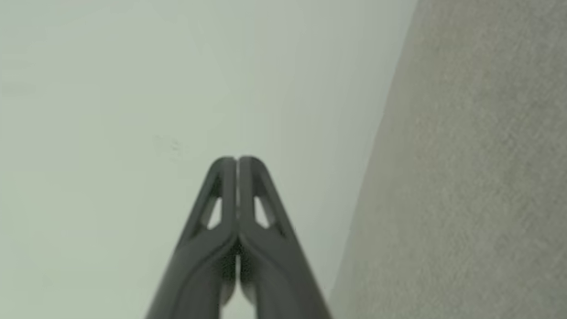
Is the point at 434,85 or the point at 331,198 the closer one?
the point at 434,85

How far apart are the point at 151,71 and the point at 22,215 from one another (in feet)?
1.209

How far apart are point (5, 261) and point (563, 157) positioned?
34.74 inches

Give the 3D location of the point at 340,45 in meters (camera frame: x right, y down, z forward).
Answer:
(0.076, -0.155, 0.617)

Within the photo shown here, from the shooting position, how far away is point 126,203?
2.430 feet

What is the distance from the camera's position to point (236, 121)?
2.217ft

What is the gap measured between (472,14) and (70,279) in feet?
2.591

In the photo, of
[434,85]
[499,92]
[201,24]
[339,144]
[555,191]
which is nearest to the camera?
[555,191]

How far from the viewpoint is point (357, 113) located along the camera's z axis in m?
0.684

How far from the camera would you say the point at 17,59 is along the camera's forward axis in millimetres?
586

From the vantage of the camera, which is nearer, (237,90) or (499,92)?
(499,92)

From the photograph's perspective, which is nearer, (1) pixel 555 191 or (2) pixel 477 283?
(1) pixel 555 191

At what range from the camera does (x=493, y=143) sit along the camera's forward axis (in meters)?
0.238

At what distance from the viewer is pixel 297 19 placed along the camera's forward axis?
1.940 feet

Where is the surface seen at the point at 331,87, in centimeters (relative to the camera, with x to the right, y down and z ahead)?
(6.7, -10.4, 65.4)

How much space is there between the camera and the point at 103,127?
25.92 inches

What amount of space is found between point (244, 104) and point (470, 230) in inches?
17.66

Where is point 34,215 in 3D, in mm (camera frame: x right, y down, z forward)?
(-431, 98, 740)

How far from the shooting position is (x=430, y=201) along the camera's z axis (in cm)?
30.7

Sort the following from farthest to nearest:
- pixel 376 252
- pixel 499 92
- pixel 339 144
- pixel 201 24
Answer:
pixel 339 144 > pixel 201 24 > pixel 376 252 > pixel 499 92

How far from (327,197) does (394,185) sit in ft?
1.319

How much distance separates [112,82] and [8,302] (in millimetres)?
531

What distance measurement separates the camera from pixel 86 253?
0.781 m
